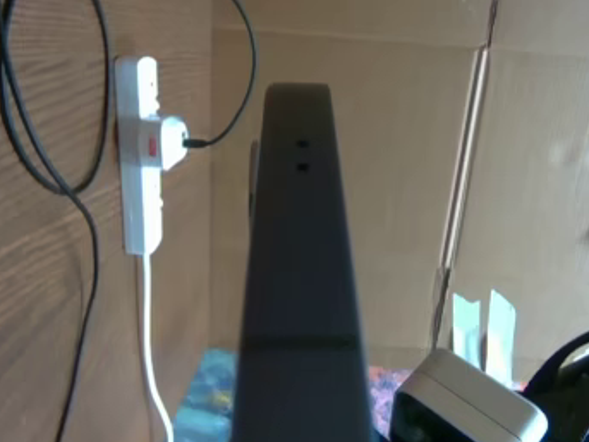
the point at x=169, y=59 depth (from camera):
28 inches
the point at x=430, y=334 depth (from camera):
42 inches
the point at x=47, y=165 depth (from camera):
17 inches
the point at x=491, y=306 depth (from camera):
41 inches
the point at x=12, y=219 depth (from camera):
15 inches
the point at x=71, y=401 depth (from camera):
20 inches
